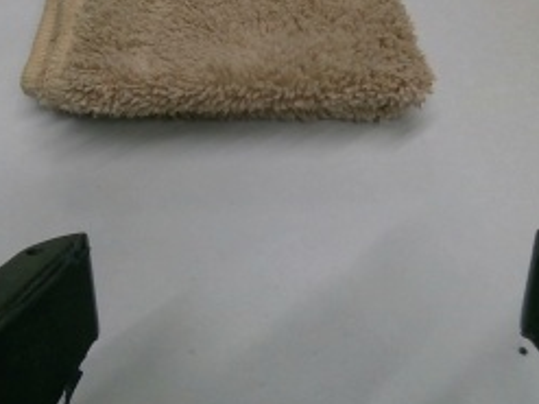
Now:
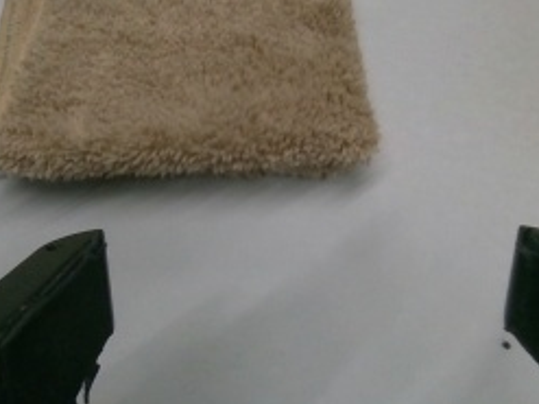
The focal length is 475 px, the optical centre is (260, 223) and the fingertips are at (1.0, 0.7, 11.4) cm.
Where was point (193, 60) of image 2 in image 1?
[247, 8]
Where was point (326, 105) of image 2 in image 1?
[380, 48]
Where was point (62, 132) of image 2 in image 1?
[128, 67]
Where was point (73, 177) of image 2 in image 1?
[137, 113]
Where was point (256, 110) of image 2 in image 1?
[315, 50]
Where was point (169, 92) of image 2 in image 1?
[227, 36]
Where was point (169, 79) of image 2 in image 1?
[225, 25]
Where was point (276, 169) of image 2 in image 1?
[335, 107]
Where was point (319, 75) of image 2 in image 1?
[371, 23]
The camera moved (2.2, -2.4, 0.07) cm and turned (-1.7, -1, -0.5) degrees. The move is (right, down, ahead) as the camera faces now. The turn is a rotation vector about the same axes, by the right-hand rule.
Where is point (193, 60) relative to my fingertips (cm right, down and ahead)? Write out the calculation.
Same point in image 1: (247, 8)
Lens distortion: small
Without the rotation = (247, 8) rotated by (1.7, 1, 0.5) degrees = (257, -9)
Disparity in y = -9 − 60 = -69 px
Pixels from centre = -9 − 223 = -232 px
Depth = (focal length × move down − pixels from centre × move ahead) / disparity = (475 × (-2.4) − (-232) × 0.07) / (-69) = (-1140 − (-16.24)) / (-69) = -1123.76 / (-69) = 16.3 cm
Right of the camera = (x − centre x) × depth / focal length = (193 − 260) × 16.3 / 475 = -2.3 cm
Down from the camera = (y − centre y) × depth / focal length = (60 − 223) × 16.3 / 475 = -5.6 cm
Offset = (right, down, depth) − fingertips = (-2.3, -5.6, 16.3) − (1.0, 0.7, 11.4) = (-3.3, -6.3, 4.9) cm
Between the fingers? no
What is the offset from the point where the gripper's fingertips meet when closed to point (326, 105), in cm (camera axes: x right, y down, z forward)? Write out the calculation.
Same point in image 1: (380, 48)
Lens distortion: small
Without the rotation = (380, 48) rotated by (1.7, 1, 0.5) degrees = (392, 32)
Disparity in y = 32 − 105 = -73 px
Pixels from centre = 32 − 223 = -191 px
Depth = (focal length × move down − pixels from centre × move ahead) / disparity = (475 × (-2.4) − (-191) × 0.07) / (-73) = (-1140 − (-13.37)) / (-73) = -1126.63 / (-73) = 15.4 cm
Right of the camera = (x − centre x) × depth / focal length = (326 − 260) × 15.4 / 475 = 2.1 cm
Down from the camera = (y − centre y) × depth / focal length = (105 − 223) × 15.4 / 475 = -3.8 cm
Offset = (right, down, depth) − fingertips = (2.1, -3.8, 15.4) − (1.0, 0.7, 11.4) = (1.1, -4.5, 4.0) cm
Between the fingers? no
